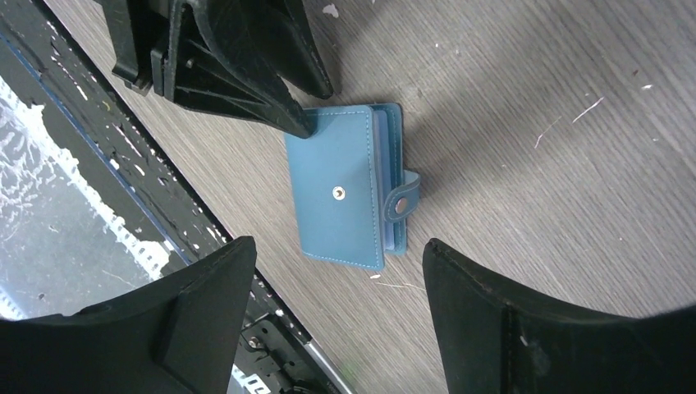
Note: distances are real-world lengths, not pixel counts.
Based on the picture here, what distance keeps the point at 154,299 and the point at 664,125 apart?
227 mm

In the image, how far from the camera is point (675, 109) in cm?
16.7

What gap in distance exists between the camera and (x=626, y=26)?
16.4 cm

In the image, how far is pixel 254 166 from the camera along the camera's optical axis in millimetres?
278

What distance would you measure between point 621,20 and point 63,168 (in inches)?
18.82

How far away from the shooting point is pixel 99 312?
0.233ft

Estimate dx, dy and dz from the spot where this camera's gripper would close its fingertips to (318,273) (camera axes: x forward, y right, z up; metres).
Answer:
(0.142, -0.017, -0.041)

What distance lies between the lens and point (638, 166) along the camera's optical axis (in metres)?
0.181

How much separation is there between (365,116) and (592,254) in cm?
15.5

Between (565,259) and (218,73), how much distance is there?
0.221 m

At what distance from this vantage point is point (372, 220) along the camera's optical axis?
217 millimetres

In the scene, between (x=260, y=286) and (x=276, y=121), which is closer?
(x=276, y=121)

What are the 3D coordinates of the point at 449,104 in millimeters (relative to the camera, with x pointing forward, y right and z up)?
(206, 61, 56)

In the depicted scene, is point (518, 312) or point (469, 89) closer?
point (518, 312)

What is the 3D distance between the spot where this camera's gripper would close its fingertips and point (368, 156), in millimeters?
75

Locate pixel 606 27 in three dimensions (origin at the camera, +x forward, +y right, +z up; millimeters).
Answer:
(167, 125, 83)

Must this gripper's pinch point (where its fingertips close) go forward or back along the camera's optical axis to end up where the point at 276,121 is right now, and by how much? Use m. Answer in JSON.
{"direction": "forward", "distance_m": 0.058}

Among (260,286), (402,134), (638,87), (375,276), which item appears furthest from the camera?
(260,286)

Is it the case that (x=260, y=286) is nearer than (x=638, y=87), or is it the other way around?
(x=638, y=87)

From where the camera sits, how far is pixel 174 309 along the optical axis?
80 millimetres

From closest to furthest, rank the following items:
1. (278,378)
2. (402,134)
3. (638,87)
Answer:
(638,87), (402,134), (278,378)

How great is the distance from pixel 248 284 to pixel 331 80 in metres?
0.145

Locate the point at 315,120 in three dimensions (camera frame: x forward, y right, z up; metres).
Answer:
(0.221, -0.017, 0.050)

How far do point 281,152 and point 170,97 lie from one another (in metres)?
0.095

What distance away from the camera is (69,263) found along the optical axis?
439 mm

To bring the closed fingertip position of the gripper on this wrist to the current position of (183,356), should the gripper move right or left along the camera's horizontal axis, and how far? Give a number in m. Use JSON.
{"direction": "left", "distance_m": 0.035}

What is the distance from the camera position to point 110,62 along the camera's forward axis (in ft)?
0.979
